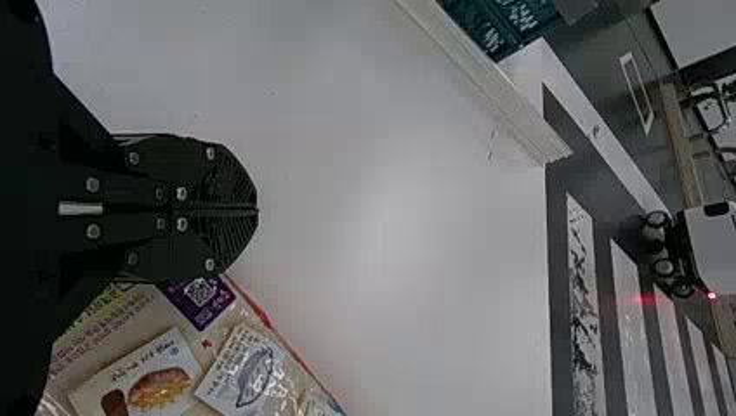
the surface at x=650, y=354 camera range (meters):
2.89
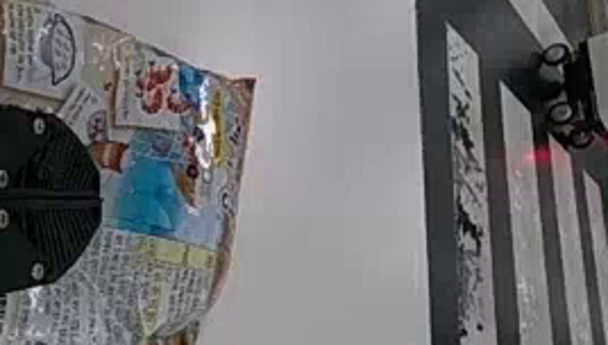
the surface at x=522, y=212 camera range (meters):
3.15
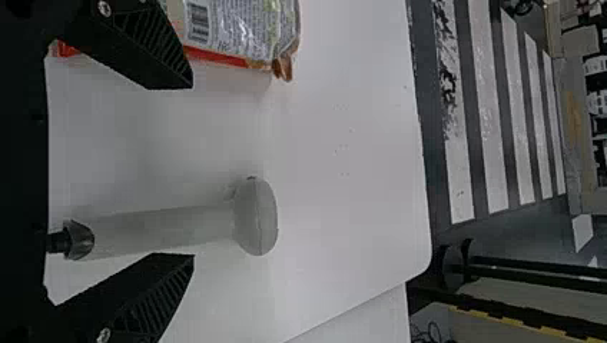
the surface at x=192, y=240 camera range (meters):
0.27
